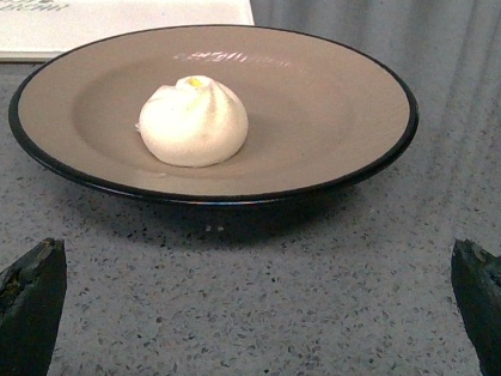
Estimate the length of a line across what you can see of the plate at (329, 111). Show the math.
True span ~ 21.0 cm
Opposite edges: (10, 114), (417, 114)
Apparent span = 417 - 10 = 407 px
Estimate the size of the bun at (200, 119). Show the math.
True span ~ 5.5 cm
Opposite edges: (146, 147), (240, 100)
Apparent span = sqrt((240 - 146)**2 + (147 - 100)**2) = 105 px
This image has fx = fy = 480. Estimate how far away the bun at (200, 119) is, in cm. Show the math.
Depth = focal length * true span / apparent span = 480 * 5.5 / 105 = 25.1 cm
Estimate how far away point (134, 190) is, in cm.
18.8
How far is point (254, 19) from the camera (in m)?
0.571
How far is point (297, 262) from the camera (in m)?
0.222
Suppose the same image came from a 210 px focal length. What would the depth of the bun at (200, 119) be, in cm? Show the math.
Depth = focal length * true span / apparent span = 210 * 5.5 / 105 = 11.0 cm
